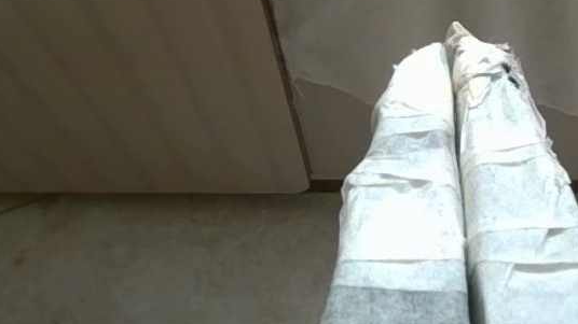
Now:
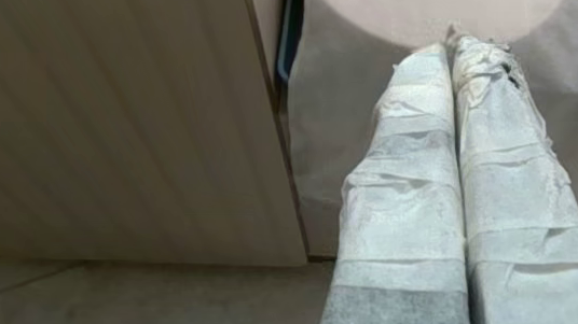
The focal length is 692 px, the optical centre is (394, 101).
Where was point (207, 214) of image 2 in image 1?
[171, 108]
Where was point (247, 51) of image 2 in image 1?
out of view
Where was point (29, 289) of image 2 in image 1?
out of view
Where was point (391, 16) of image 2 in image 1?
out of view
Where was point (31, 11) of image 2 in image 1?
out of view
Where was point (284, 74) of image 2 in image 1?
out of view
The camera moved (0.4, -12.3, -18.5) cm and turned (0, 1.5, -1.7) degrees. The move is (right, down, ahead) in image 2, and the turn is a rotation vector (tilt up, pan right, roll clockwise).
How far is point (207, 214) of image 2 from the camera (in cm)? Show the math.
In image 1: (171, 108)
Lens distortion: small
Corrected for the turn = (171, 108) rotated by (0, -1.5, 1.7) degrees = (151, 101)
Parallax in y = 101 - 214 = -113 px
Pixels from centre = 101 - 101 = 0 px
Depth = (focal length * move down - pixels from centre * move ahead) / parallax = (692 * (-12.3) - 0 * (-18.5)) / (-113) = (-8511.6 - 0) / (-113) = -8511.6 / (-113) = 75.3 cm
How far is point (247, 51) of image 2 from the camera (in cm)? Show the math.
In image 1: out of view, so can't triangulate
Estimated depth ≈ 48.8 cm
